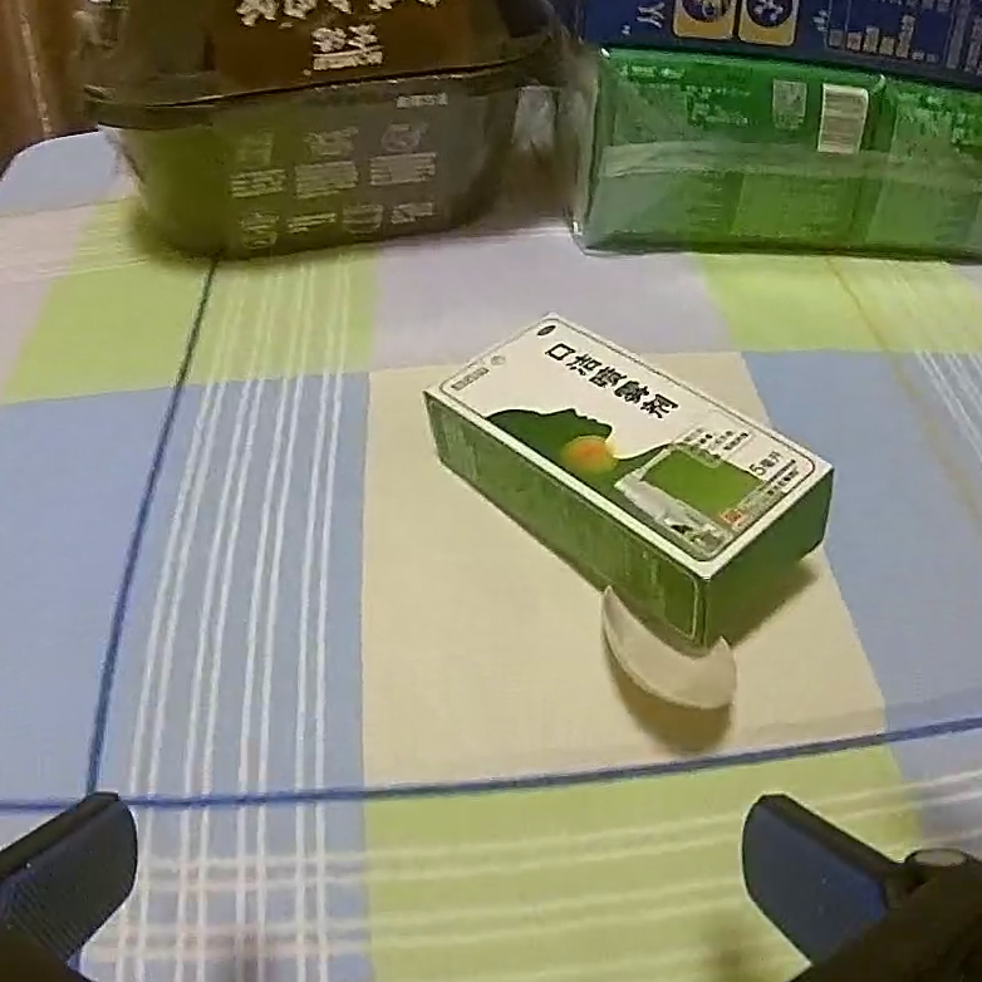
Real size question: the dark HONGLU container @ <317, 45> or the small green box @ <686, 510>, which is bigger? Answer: The dark HONGLU container
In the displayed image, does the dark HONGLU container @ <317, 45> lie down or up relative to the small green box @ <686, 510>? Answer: Up
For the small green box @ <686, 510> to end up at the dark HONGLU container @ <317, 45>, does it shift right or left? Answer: Left
